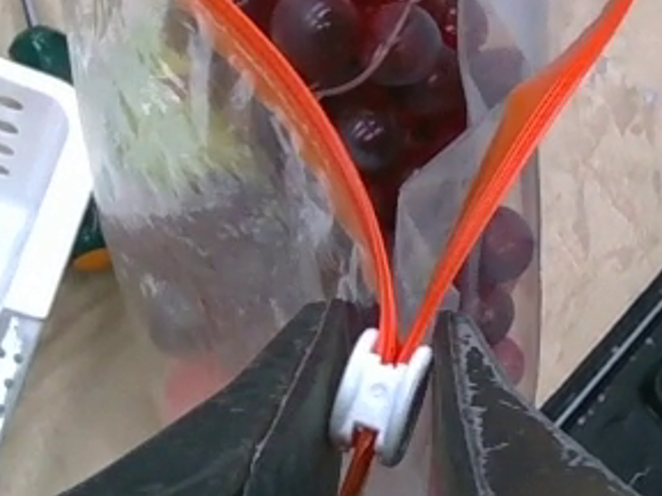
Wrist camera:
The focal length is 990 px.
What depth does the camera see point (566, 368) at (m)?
0.405 metres

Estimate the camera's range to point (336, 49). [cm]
21.7 centimetres

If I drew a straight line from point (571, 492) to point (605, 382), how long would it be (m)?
0.342 metres

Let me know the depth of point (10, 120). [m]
0.297 metres

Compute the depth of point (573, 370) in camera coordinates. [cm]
40.6 centimetres

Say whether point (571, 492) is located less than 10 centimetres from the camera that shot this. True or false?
True

